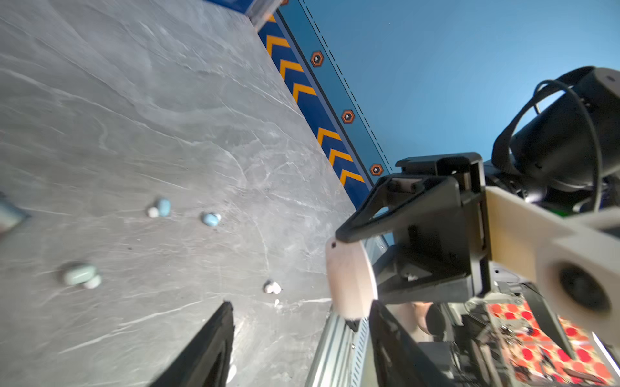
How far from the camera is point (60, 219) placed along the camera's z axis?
212 mm

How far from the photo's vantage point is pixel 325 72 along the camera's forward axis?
2.305ft

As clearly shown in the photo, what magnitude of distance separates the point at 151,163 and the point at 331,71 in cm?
59.3

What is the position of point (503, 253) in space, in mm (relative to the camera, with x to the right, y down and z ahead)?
(137, 40, 148)

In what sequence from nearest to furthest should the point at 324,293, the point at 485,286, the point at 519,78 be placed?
the point at 485,286 < the point at 324,293 < the point at 519,78

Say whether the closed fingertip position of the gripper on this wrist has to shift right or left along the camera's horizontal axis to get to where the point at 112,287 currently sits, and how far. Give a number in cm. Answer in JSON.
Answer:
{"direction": "left", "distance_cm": 19.4}

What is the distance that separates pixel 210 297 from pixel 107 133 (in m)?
0.234

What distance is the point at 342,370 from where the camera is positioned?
433 mm

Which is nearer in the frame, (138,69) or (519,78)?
(138,69)

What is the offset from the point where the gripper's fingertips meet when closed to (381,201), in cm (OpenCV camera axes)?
(6.6, -4.1, 8.5)

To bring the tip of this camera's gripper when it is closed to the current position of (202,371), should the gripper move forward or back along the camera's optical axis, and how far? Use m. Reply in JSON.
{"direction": "back", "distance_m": 0.031}

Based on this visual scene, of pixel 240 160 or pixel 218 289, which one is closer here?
pixel 218 289

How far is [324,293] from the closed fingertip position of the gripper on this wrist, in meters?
0.414

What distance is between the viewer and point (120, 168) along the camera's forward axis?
0.875 feet

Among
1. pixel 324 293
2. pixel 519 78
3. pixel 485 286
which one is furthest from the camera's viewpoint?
pixel 519 78

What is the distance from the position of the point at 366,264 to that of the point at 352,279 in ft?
0.036

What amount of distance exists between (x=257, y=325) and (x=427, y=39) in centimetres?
73.4

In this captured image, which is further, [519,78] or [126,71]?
[519,78]

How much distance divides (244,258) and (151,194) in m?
0.159

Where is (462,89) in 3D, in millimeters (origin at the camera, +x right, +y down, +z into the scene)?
(434, -252, 587)

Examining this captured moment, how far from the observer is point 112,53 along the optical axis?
1.012 ft

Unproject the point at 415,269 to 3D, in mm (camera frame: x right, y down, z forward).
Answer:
(90, 60, 173)

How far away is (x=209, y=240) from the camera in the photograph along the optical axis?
320mm

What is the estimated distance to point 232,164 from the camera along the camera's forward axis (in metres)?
0.406

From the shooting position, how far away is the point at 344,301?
0.407 ft

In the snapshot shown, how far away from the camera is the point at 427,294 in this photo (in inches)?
5.84

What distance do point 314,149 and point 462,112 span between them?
425 mm
